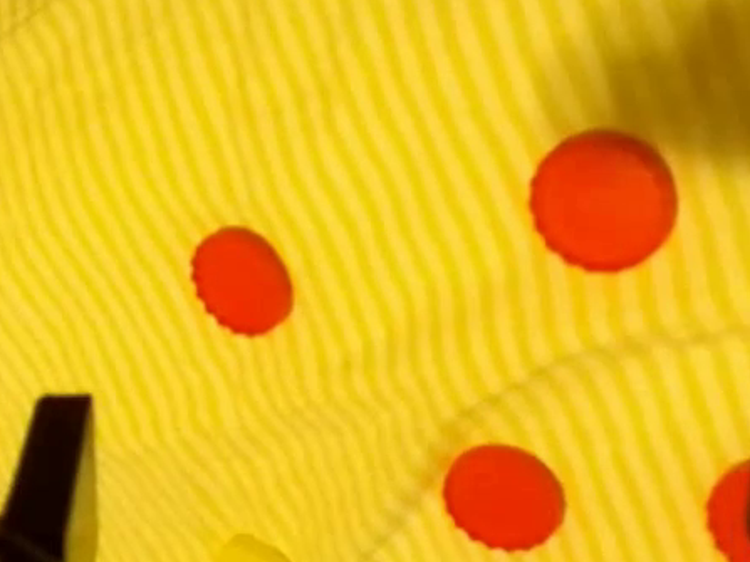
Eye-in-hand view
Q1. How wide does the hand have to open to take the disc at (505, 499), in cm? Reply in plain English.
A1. The estimated width of the disc at (505, 499) is 3.2 centimetres.

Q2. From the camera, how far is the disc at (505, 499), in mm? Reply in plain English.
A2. In this image, the depth of the disc at (505, 499) is roughly 330 millimetres.

